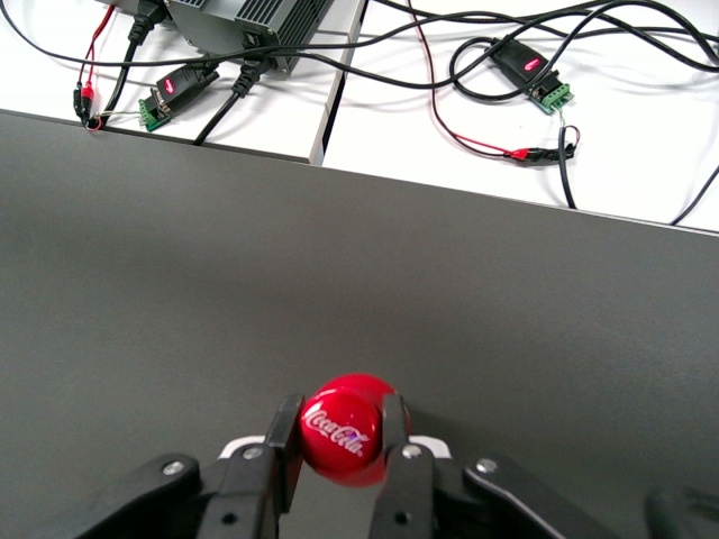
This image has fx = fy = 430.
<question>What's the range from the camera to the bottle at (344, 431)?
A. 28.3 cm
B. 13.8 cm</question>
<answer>B</answer>
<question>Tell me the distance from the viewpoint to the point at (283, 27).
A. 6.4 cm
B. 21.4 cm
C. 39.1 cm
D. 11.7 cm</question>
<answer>C</answer>
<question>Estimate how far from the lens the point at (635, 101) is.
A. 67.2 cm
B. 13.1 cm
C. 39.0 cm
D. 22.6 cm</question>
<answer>C</answer>
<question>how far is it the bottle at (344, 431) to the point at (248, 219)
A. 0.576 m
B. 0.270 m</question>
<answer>B</answer>
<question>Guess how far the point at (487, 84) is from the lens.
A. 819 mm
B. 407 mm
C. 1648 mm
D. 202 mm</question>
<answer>B</answer>
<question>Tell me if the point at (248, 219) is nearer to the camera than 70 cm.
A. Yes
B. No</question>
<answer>A</answer>
